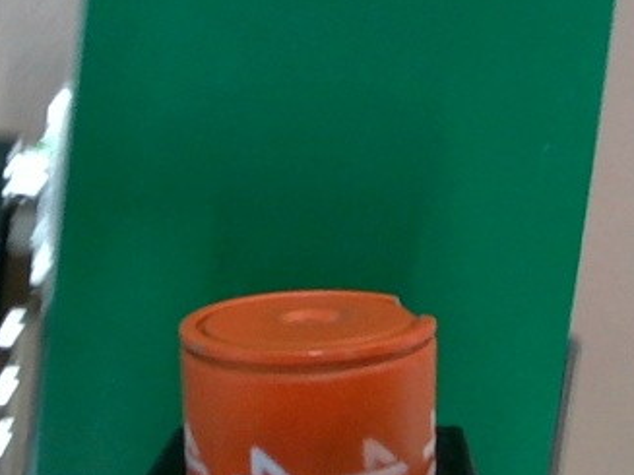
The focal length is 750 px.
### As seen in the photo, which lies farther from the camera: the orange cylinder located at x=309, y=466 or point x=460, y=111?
Point x=460, y=111 lies farther out.

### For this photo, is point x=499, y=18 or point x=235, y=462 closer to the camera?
Point x=235, y=462 is nearer the lens.

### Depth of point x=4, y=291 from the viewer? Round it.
8 inches, roughly.

